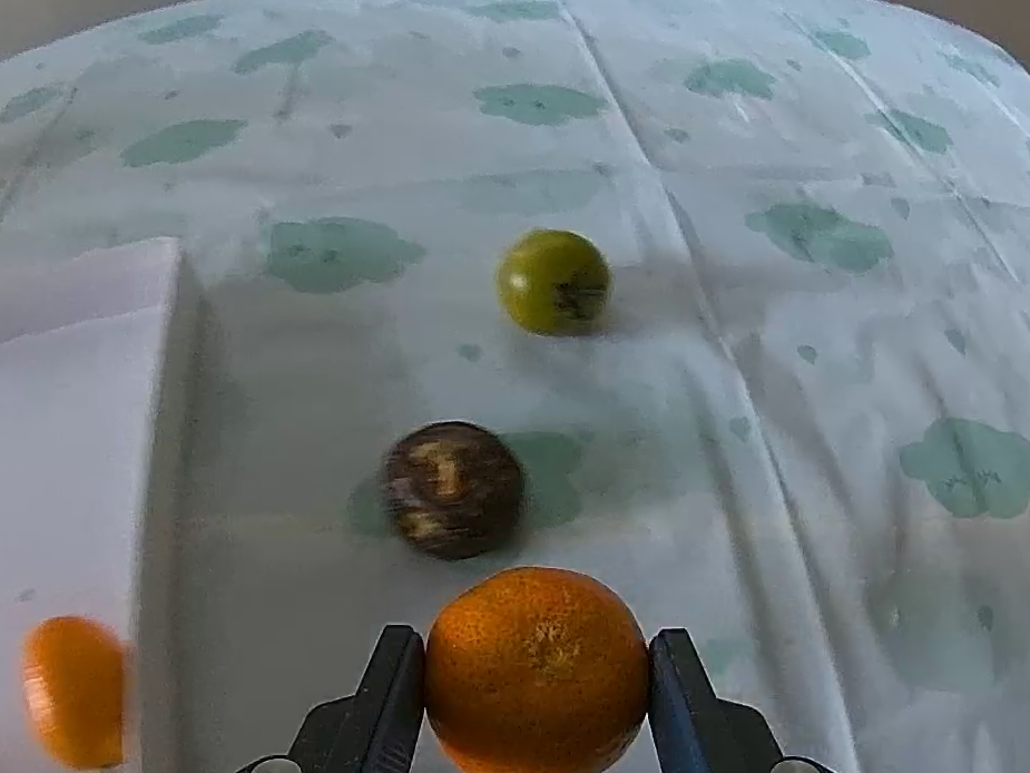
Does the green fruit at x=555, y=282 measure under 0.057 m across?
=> Yes.
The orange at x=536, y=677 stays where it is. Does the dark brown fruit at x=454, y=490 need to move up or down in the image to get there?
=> down
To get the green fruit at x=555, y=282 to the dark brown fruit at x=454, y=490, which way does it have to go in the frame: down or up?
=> down
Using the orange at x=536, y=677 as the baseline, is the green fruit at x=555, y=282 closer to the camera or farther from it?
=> farther
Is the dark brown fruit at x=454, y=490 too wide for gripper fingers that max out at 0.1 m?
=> No.
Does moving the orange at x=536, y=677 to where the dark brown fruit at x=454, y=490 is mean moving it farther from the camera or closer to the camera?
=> farther
